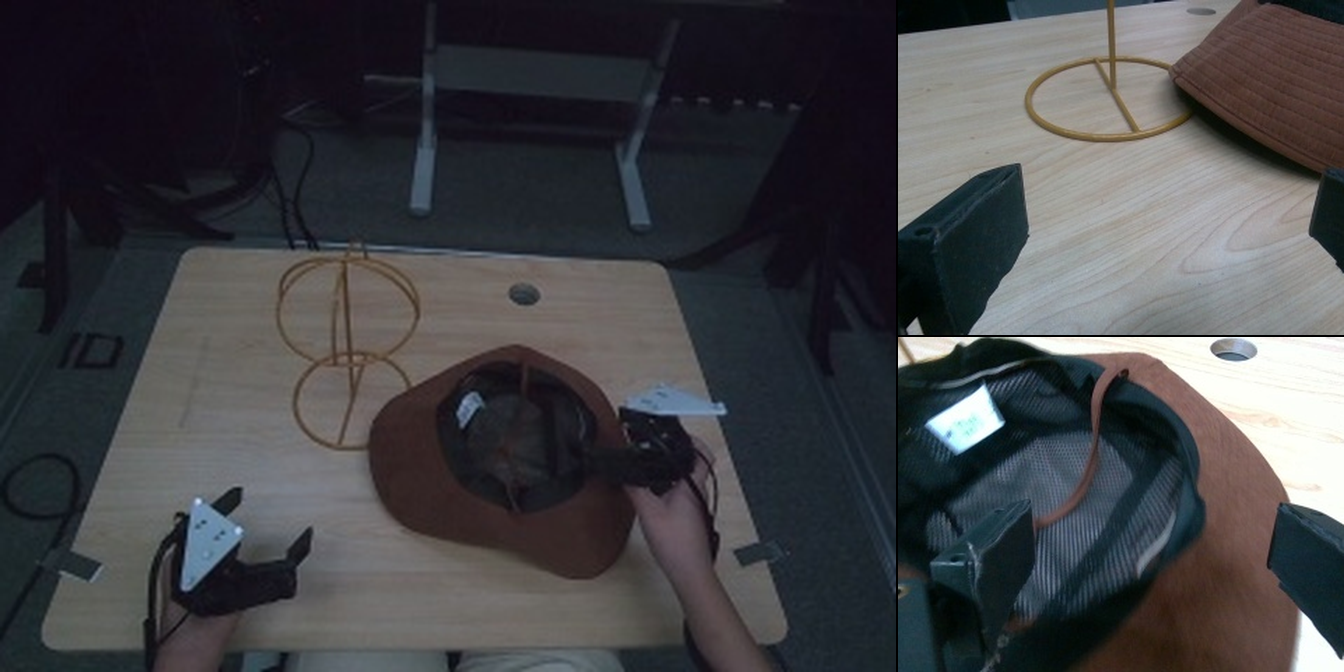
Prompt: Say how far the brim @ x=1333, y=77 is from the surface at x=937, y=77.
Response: 36.3 centimetres.

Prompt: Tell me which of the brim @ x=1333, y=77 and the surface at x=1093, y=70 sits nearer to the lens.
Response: The brim @ x=1333, y=77.

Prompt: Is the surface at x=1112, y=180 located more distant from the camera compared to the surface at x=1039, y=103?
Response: No.

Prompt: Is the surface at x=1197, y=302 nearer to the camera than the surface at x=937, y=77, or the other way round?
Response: The surface at x=1197, y=302.

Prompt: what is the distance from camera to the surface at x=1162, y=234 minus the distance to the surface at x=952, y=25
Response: -130.6 centimetres.

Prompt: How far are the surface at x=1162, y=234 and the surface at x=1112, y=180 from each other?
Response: 5.2 centimetres.

